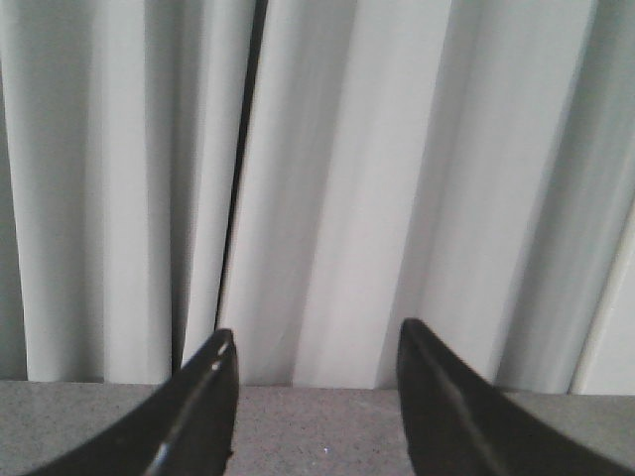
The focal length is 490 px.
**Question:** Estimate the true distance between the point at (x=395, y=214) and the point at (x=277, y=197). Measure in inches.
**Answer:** Somewhere around 5.9 in.

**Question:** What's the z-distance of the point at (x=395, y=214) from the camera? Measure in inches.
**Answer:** 24.4 in.

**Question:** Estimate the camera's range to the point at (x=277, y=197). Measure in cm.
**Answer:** I'd say 60.6 cm.

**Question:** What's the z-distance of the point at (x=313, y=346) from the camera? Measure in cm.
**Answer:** I'd say 71.7 cm.

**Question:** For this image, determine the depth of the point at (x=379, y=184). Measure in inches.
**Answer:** About 24.2 in.

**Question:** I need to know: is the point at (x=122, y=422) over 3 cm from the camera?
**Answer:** Yes.

